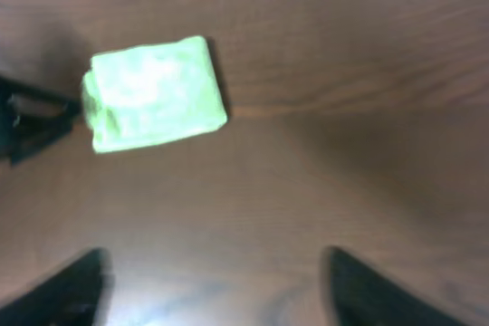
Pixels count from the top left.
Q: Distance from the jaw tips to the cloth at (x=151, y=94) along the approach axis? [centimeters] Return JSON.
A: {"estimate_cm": 24.5}
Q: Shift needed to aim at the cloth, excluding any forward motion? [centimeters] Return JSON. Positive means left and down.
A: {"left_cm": 6.6, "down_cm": -0.6}
